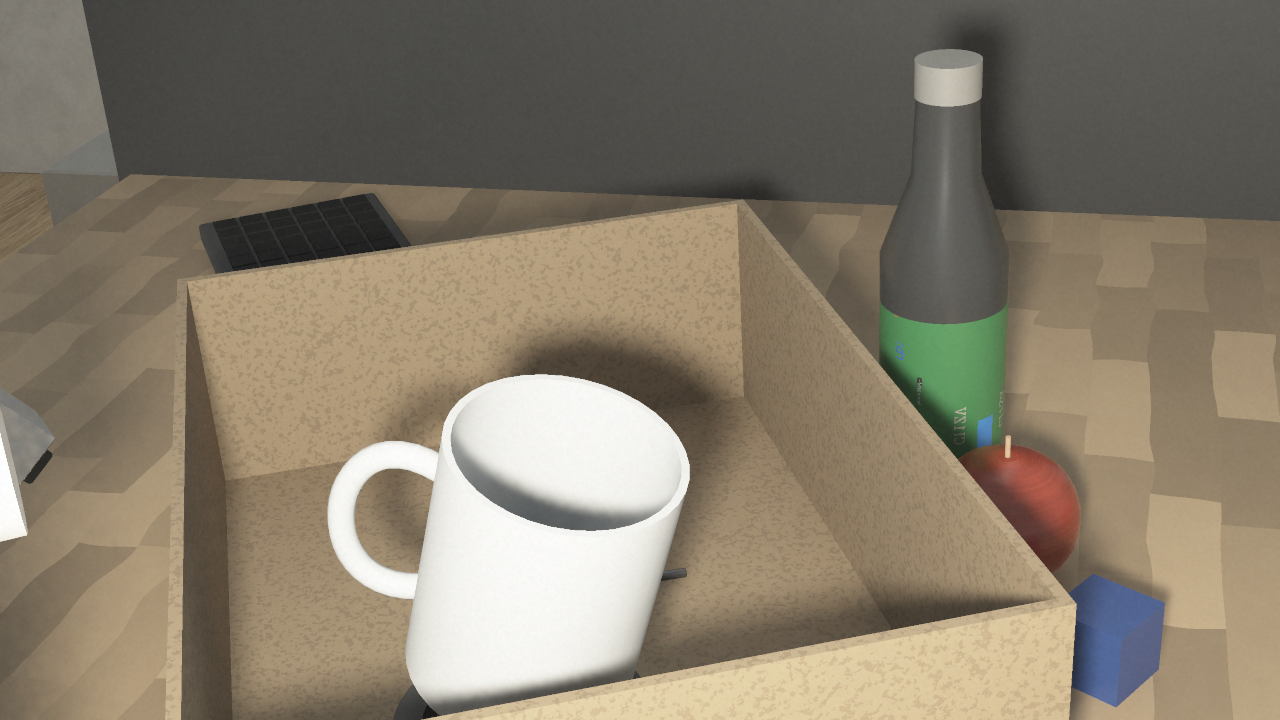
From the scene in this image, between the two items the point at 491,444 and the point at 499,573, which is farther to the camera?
the point at 491,444

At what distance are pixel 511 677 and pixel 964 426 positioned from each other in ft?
0.972

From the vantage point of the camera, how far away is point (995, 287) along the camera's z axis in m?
0.784

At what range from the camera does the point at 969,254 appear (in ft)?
2.538

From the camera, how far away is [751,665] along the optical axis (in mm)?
555

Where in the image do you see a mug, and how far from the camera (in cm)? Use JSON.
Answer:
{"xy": [514, 572], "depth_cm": 57.7}

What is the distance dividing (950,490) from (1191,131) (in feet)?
1.912

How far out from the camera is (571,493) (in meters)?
0.663

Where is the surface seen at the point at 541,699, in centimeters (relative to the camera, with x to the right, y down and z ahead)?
(-3.1, 10.8, 54.6)

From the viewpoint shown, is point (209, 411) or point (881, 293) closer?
point (881, 293)

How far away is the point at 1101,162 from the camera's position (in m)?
1.174

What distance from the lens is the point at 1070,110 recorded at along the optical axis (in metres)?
1.164

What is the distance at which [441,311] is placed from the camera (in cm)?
90.8

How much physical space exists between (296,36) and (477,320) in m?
0.470

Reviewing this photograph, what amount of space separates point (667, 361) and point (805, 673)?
1.332ft

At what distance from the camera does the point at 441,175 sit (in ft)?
4.304

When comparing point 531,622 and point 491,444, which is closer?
point 531,622

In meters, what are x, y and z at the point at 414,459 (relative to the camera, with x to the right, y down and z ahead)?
(-0.080, 0.035, 0.604)
